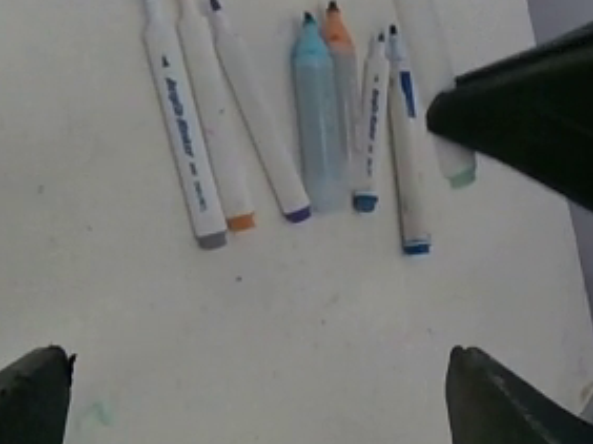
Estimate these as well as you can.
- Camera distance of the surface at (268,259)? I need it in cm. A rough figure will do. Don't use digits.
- Thirty-eight centimetres
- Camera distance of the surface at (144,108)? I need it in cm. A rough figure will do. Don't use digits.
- Thirty-three centimetres
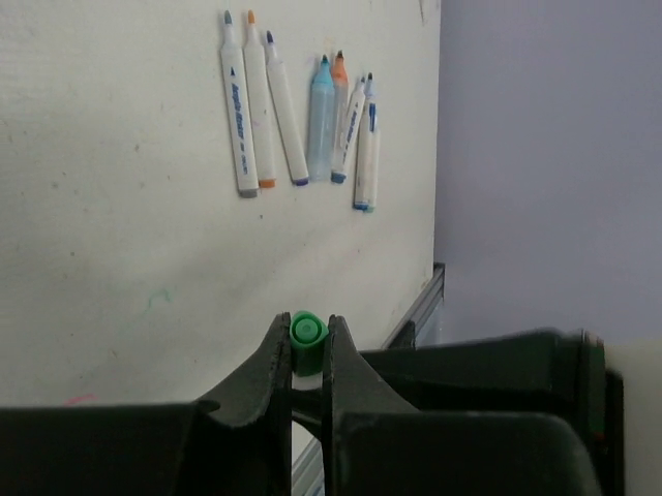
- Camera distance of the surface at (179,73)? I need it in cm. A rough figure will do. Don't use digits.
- Twenty-two centimetres
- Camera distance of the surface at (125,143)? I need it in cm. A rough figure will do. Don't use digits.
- Twenty centimetres
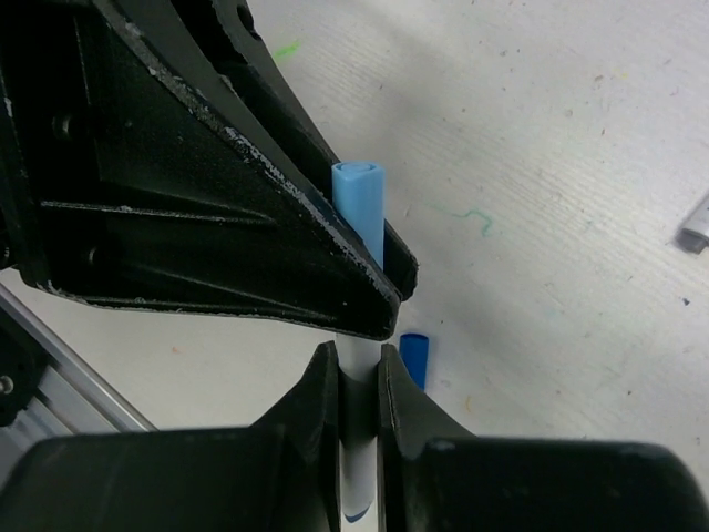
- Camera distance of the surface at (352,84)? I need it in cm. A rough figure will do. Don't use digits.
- Twenty-three centimetres
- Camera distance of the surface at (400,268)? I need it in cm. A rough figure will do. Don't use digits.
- Eleven centimetres
